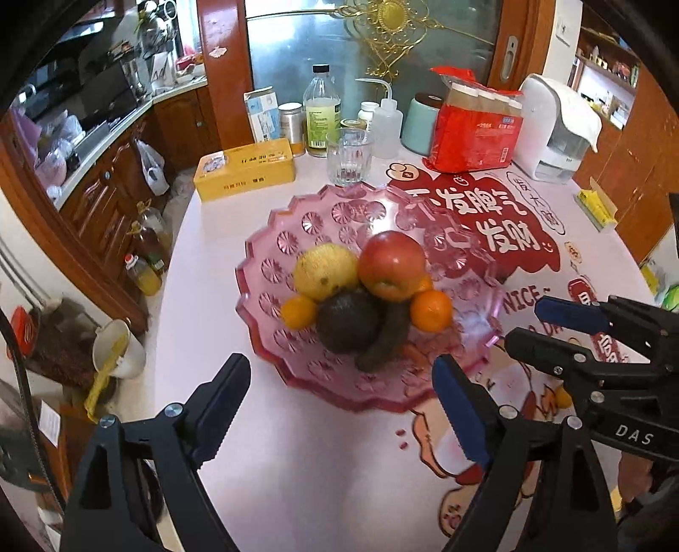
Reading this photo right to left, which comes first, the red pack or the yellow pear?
the red pack

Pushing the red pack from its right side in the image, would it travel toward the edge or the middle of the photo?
the middle

